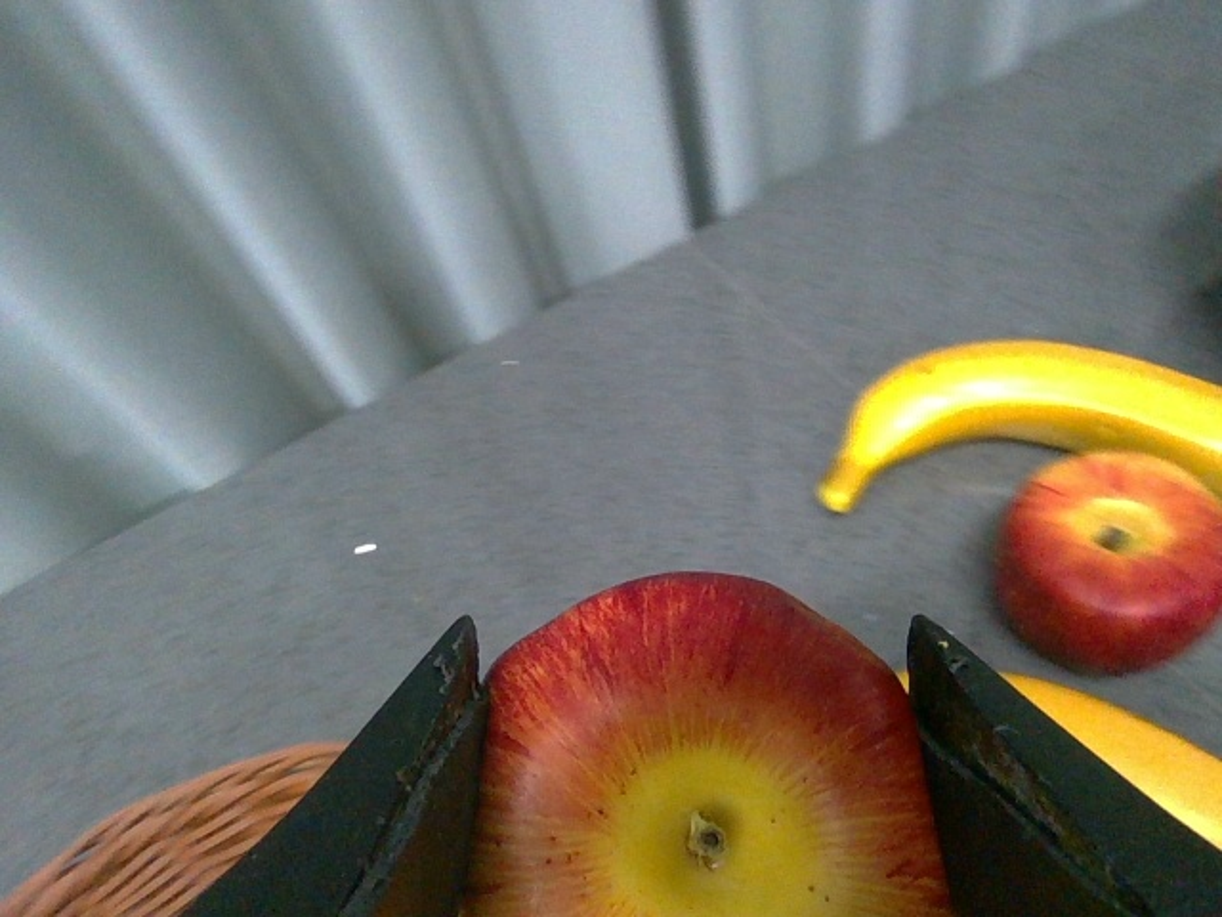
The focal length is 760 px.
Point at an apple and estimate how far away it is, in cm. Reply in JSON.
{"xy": [701, 749], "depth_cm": 8.6}
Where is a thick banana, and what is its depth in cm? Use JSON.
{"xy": [1066, 396], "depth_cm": 30.0}
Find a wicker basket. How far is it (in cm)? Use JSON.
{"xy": [163, 849], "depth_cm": 23.4}
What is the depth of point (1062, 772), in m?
0.069
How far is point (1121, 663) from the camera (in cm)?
24.0
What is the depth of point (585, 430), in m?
0.393
